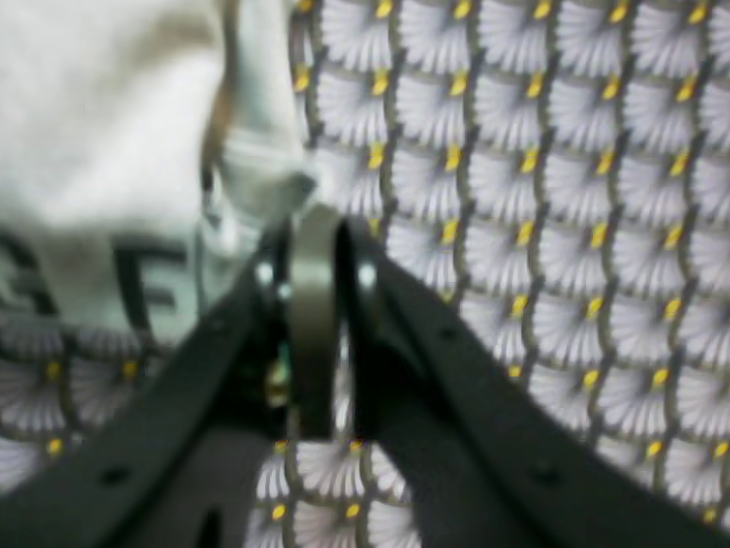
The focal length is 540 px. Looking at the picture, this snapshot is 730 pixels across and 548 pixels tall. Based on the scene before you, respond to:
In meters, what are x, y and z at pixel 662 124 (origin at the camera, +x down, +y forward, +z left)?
(-0.055, 0.208, -0.110)

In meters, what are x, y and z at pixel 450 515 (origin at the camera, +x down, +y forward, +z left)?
(0.032, 0.071, -0.011)

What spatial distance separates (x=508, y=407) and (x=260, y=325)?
0.135 ft

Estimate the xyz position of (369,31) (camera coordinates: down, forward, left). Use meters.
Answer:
(-0.087, 0.197, -0.001)

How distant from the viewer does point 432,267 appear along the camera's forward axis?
20.2 centimetres

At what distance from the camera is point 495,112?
7.97 inches

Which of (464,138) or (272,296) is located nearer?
(272,296)

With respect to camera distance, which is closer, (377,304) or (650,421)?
(377,304)

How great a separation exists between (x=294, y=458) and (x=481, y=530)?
14.7 cm

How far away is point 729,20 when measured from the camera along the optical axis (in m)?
0.209

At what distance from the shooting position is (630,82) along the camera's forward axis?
0.678ft

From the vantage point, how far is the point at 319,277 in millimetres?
93

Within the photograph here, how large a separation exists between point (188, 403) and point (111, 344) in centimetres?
14.0

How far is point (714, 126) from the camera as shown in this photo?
0.689 ft

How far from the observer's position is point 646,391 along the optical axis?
211mm

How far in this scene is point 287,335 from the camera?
0.095 m

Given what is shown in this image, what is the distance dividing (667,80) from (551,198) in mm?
61

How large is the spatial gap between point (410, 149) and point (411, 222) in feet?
0.087

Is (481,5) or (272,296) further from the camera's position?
(481,5)

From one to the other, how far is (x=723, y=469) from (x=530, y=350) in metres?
0.092

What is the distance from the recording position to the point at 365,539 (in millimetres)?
203
